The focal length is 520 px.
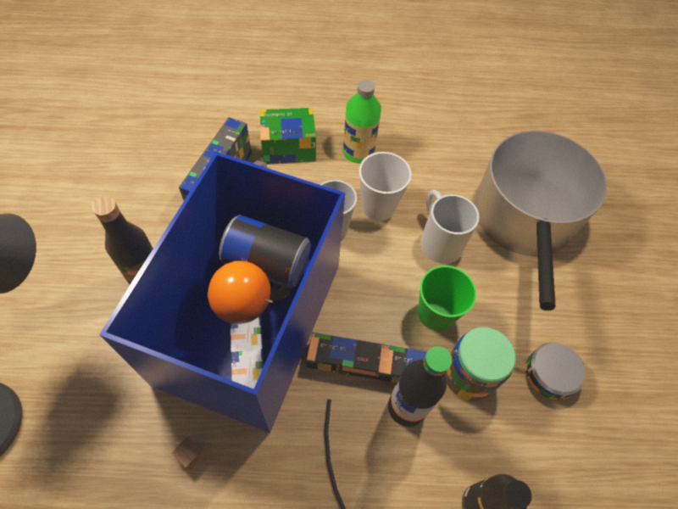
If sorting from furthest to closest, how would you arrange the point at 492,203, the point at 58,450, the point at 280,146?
1. the point at 280,146
2. the point at 492,203
3. the point at 58,450

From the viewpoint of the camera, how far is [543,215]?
0.98 metres

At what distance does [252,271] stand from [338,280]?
0.27 m

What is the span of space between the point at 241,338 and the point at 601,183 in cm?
66.4

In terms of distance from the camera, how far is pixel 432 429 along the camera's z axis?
0.78m

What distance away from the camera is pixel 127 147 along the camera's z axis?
1.03m

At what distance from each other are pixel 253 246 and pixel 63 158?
55.2 cm

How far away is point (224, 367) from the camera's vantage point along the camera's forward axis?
2.665ft

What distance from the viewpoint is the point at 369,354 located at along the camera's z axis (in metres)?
0.80

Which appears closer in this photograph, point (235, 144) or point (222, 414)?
point (222, 414)

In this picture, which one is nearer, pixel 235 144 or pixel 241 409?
pixel 241 409

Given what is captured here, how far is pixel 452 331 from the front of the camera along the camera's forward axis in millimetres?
863

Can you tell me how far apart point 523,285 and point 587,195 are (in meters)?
0.21

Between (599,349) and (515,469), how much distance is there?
253mm

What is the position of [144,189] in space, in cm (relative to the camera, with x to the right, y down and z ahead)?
(-36.8, -12.3, 97.8)

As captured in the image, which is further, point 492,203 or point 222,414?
point 492,203

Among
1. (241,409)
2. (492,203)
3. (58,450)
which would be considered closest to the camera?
(241,409)

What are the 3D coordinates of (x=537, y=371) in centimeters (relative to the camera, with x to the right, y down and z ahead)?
(30.7, 18.0, 79.8)

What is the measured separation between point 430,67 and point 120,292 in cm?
81.6

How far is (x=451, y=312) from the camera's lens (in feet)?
2.87

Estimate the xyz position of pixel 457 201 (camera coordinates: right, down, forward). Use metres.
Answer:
(0.203, -0.091, 0.889)

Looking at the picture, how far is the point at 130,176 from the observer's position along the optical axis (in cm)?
99.2

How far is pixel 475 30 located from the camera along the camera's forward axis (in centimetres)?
125.2
